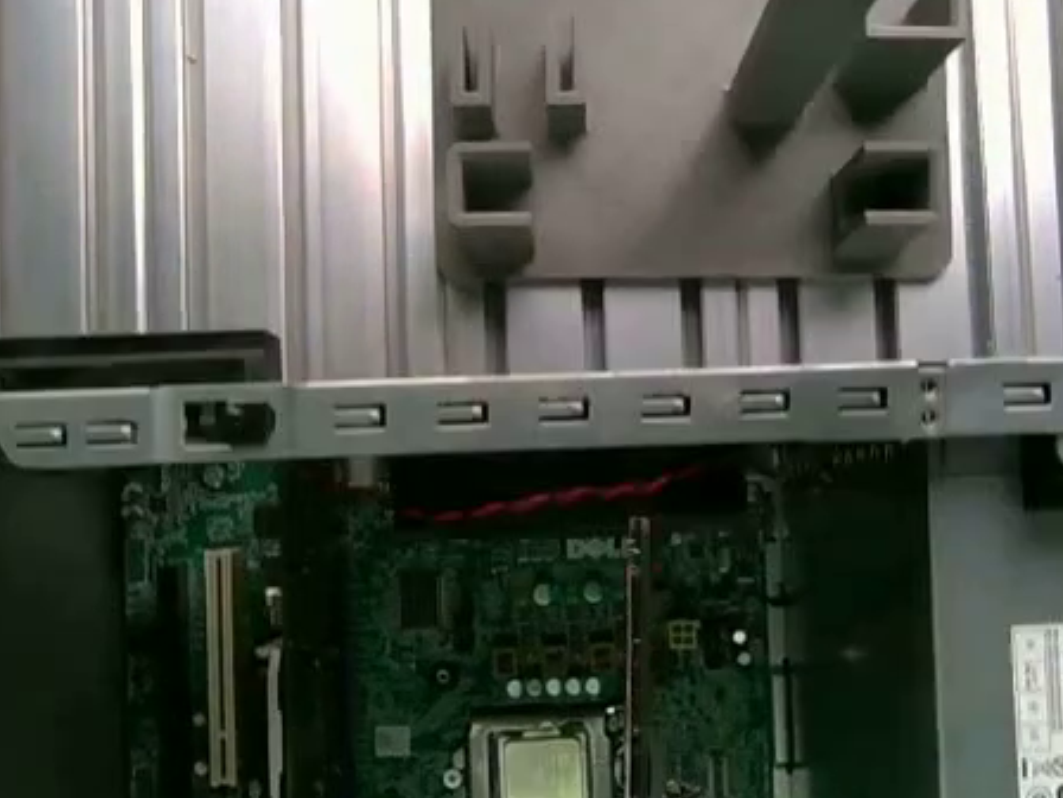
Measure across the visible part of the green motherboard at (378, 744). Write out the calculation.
Real size ≈ 24.3 cm
Edges: (131, 747), (772, 741)
Apparent size = √((772 - 131)² + (747 - 741)²) = 641 px
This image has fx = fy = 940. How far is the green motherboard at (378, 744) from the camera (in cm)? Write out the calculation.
Distance = focal length × real size / apparent size = 940 × 24.3 / 641 = 35.6 cm
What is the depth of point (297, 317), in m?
0.374
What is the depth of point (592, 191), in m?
0.375
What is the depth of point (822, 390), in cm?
20.8
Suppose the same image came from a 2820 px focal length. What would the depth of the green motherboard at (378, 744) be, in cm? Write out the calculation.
Distance = focal length × real size / apparent size = 2820 × 24.3 / 641 = 106.9 cm
